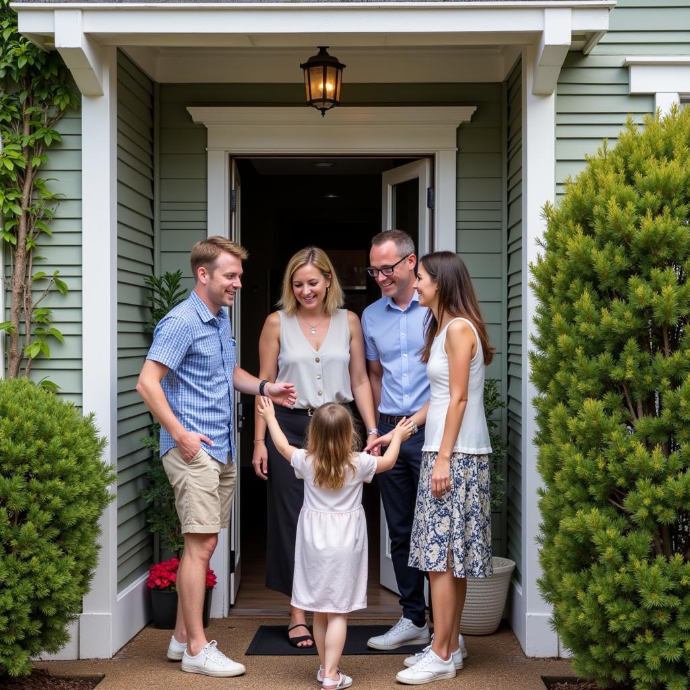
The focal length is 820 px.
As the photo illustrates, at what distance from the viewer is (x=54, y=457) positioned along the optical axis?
296cm

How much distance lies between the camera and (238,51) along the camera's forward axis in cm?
421

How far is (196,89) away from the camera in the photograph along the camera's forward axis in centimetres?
429

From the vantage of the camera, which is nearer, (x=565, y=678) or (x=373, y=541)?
(x=565, y=678)

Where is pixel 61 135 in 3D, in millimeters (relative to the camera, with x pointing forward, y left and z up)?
(3588, 1245, 919)

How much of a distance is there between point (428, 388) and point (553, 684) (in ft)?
4.26

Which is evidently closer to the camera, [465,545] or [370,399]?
[465,545]

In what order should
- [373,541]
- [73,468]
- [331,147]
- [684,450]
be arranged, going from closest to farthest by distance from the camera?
[684,450], [73,468], [331,147], [373,541]

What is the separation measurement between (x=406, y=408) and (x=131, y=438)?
4.29ft

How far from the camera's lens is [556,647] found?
11.6 ft

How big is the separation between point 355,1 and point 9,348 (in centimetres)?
208

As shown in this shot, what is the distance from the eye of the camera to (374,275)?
3.65 m

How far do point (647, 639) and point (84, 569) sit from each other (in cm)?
202

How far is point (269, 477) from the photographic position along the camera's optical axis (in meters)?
3.84

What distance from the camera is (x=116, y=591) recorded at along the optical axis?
3.58m

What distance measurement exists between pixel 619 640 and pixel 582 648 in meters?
0.20

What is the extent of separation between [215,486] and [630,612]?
162 centimetres

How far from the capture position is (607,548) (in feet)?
8.41

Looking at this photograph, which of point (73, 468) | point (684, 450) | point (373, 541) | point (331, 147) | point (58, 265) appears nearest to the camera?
point (684, 450)

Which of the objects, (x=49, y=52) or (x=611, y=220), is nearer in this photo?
(x=611, y=220)

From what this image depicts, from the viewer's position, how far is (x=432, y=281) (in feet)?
10.5

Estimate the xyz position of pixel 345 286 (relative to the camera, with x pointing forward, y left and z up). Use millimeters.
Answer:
(9719, -4, 694)

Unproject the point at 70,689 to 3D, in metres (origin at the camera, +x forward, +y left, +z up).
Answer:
(3.17, 1.07, -1.34)
